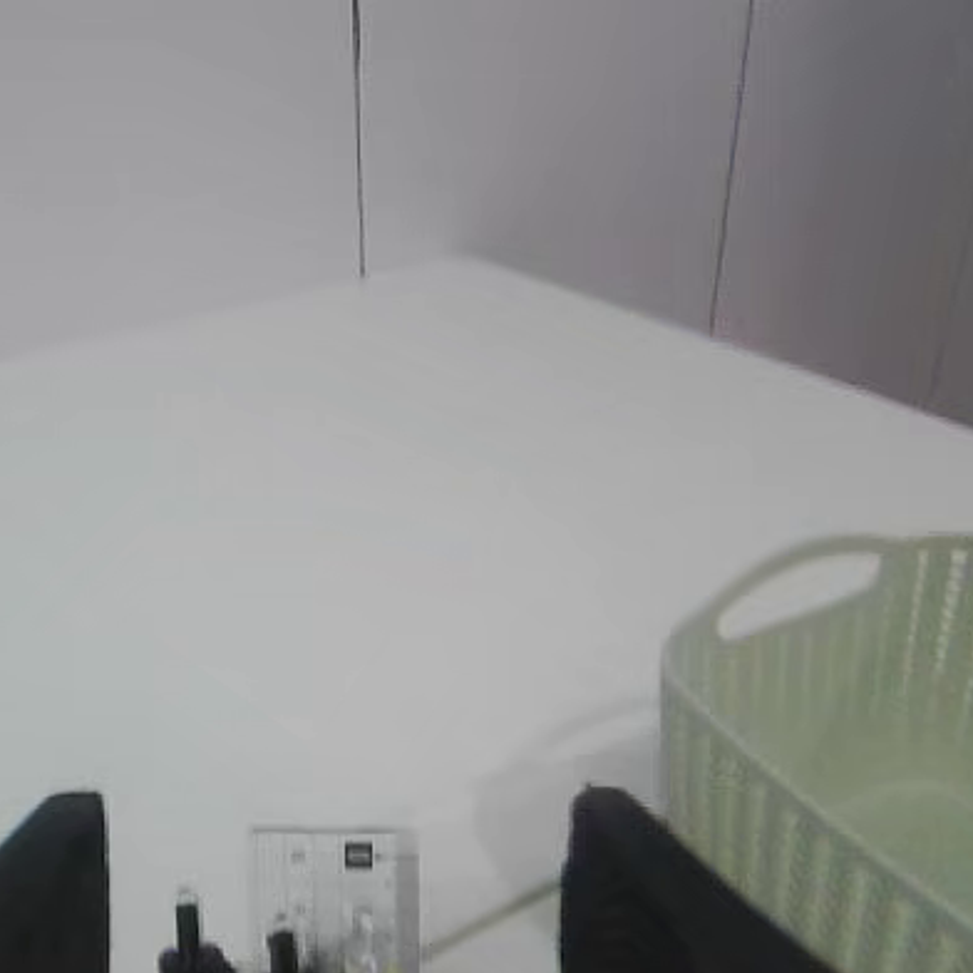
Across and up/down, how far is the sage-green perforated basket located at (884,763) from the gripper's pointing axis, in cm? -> Shift 19.0 centimeters to the right and 14.4 centimeters down.
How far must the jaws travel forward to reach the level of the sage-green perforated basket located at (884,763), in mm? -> It's 265 millimeters.
